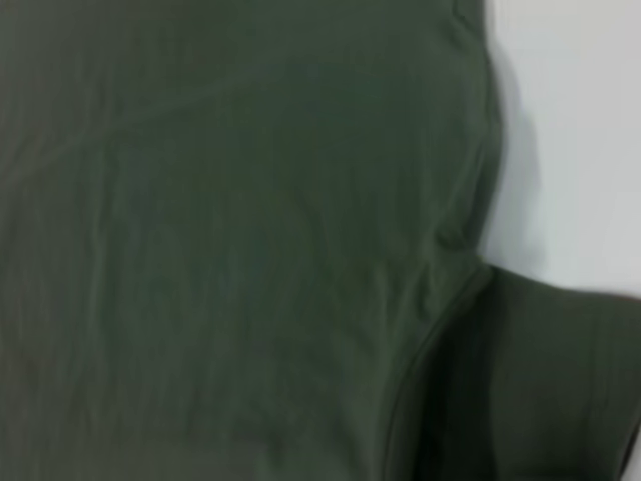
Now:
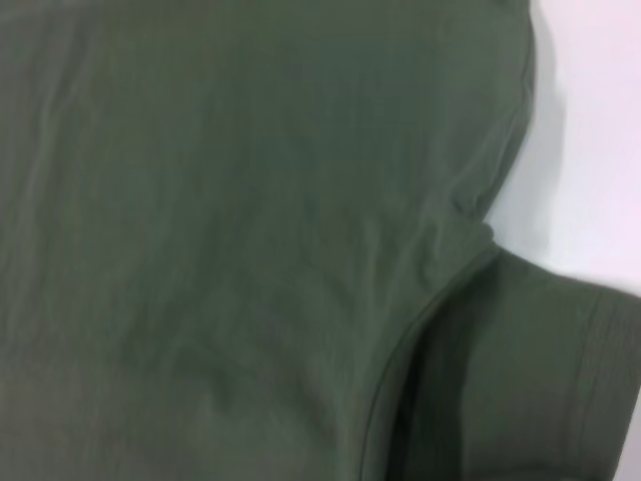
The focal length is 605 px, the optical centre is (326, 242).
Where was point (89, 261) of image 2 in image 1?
[147, 353]
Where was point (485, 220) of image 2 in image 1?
[480, 245]
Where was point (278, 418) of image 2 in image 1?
[327, 468]
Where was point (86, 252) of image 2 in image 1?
[144, 346]
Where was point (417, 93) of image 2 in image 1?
[400, 144]
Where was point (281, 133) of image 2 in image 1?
[290, 205]
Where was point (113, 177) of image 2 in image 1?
[157, 275]
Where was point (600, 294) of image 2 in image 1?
[597, 296]
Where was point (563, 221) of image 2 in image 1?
[551, 234]
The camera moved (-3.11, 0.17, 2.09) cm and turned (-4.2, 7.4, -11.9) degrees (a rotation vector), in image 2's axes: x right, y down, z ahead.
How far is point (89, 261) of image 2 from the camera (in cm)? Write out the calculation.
In image 1: (147, 353)
Lens distortion: small
Without the rotation = (147, 353) rotated by (4.2, -7.4, 11.9) degrees = (45, 263)
Parallax in x = 45 − 89 = -44 px
Pixels from centre = 45 − 326 = -281 px
Depth = (focal length × move right − pixels from centre × move ahead) / parallax = (605 × (-3.11) − (-281) × 2.09) / (-44) = (-1881.55 − (-587.29)) / (-44) = -1294.26 / (-44) = 29.4 cm
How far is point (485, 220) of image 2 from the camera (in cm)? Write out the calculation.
In image 1: (480, 245)
Lens distortion: small
Without the rotation = (480, 245) rotated by (4.2, -7.4, 11.9) degrees = (400, 224)
Parallax in x = 400 − 485 = -85 px
Pixels from centre = 400 − 326 = 74 px
Depth = (focal length × move right − pixels from centre × move ahead) / parallax = (605 × (-3.11) − 74 × 2.09) / (-85) = (-1881.55 − 154.66) / (-85) = -2036.21 / (-85) = 24.0 cm
